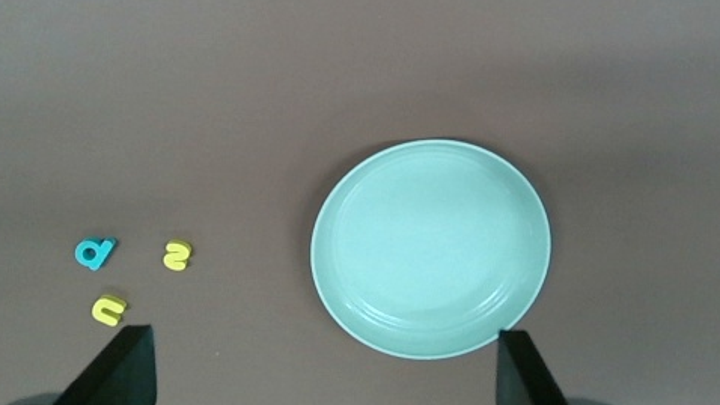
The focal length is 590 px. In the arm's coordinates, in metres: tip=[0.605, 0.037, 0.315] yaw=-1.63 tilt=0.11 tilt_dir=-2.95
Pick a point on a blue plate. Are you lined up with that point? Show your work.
Blue plate: at (431, 237)
Going straight down, the gripper lands at: (341, 118)
Error right in the picture ≈ 0.073 m
Error up in the picture ≈ -0.105 m
Picture right, in the arm's axes = (cos(yaw), sin(yaw)) = (cos(-1.63), sin(-1.63)) = (-0.059, -0.998)
Picture up, in the arm's axes = (-sin(yaw), cos(yaw)) = (0.998, -0.059)
Move = error right * picture right + error up * picture up = 0.073 * (-0.059, -0.998) + (-0.105) * (0.998, -0.059) = (-0.109, -0.067) m
Goal = tip + move = (0.605, 0.037) + (-0.109, -0.067) = (0.496, -0.030) m
Distance to move = sqrt((-0.109)^2 + (-0.067)^2) = 0.128 m
Lined up (within 0.02 m)? 0.128 >= 0.02, so no
